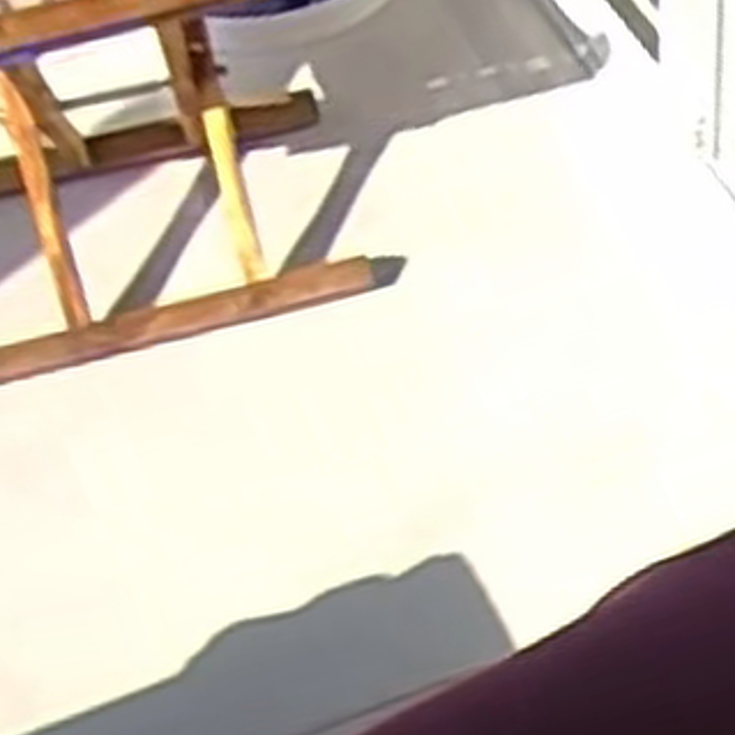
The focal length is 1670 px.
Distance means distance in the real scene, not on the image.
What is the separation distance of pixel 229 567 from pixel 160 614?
0.195ft

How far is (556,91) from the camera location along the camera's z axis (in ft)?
4.868

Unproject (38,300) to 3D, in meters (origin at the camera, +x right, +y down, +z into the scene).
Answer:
(-0.246, -0.049, 1.291)

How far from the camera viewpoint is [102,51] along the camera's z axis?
1.258 meters

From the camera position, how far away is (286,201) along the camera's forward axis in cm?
148.4

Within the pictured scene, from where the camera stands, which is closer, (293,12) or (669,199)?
(669,199)

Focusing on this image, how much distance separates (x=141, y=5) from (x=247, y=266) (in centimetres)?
26.2

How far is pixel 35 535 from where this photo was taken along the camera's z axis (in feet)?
4.080

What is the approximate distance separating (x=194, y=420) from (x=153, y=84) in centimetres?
26.1

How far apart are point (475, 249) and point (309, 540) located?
0.266 metres

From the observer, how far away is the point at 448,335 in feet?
4.201

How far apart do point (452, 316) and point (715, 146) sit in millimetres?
270

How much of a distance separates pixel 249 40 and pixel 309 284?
0.290 metres

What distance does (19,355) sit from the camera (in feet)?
4.236

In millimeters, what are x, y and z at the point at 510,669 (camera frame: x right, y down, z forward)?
(43, 92, 502)

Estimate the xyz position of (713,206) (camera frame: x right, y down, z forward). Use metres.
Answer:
(0.275, -0.128, 1.325)

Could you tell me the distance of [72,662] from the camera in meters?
1.227

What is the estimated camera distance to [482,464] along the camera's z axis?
4.059ft

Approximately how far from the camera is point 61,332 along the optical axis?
1.286 meters

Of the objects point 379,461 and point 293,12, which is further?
point 293,12
